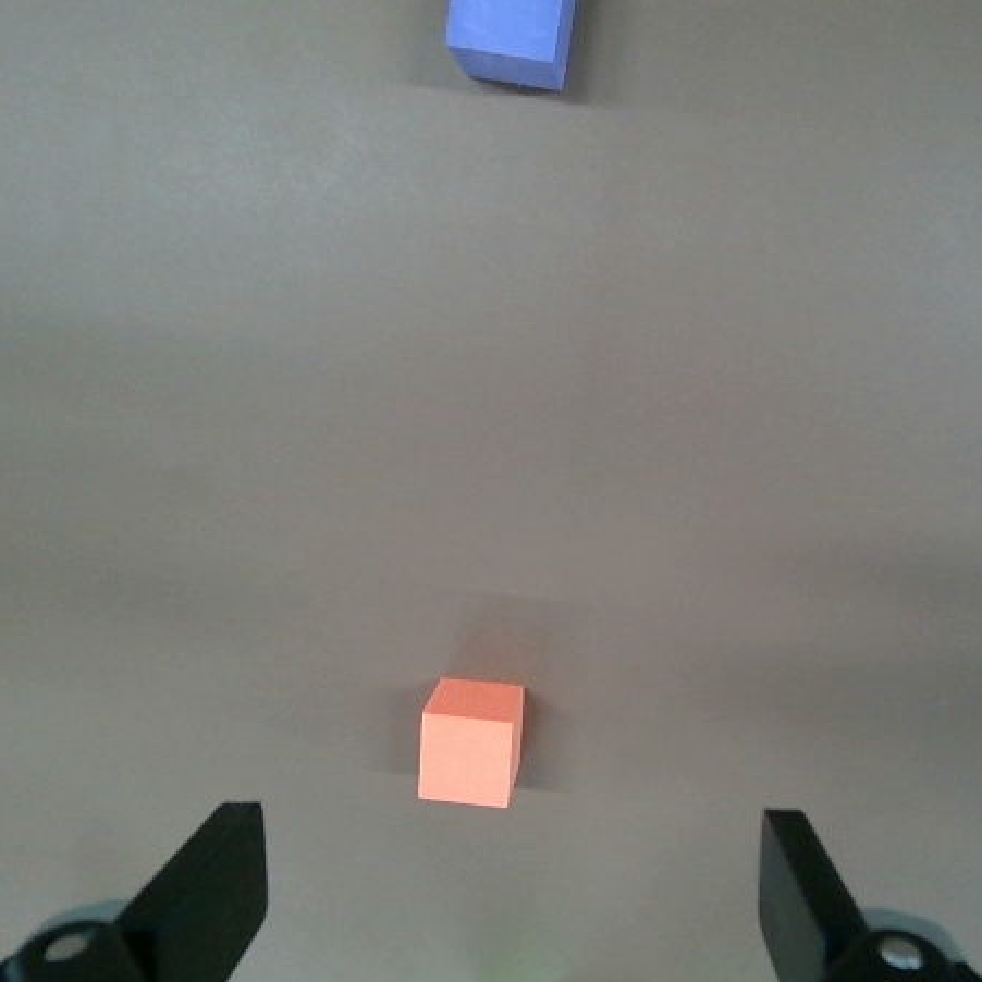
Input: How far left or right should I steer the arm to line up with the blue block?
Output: 2.1 centimetres to the left.
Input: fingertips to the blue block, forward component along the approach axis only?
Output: About 31.9 centimetres.
